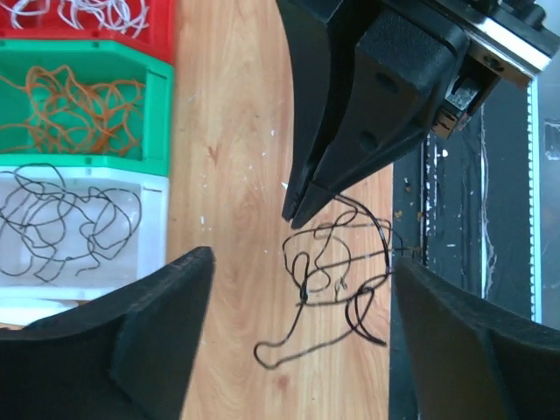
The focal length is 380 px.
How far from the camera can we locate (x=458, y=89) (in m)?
0.129

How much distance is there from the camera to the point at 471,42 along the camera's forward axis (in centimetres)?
9.1

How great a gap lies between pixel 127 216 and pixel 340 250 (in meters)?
0.238

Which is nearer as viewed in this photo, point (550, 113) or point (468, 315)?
point (468, 315)

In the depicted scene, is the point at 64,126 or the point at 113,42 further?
the point at 64,126

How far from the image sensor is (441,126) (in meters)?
0.151

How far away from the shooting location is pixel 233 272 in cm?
42.0

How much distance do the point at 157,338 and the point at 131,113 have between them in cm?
37.8

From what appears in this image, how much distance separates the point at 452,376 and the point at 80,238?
0.428 metres

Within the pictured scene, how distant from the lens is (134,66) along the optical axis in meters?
0.394

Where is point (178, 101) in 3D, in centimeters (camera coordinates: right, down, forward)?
(-11.6, -12.4, 44.1)

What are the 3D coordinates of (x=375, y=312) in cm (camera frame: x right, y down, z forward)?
(10.6, 11.3, 40.7)

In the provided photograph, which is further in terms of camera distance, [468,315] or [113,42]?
[113,42]

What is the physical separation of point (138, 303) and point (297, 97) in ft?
0.292

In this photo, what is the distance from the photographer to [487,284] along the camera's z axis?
0.400m

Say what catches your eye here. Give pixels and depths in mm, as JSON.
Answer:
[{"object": "green bin", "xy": [155, 122], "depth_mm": 396}]

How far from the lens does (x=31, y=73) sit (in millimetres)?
394

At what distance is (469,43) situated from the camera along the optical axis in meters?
0.092
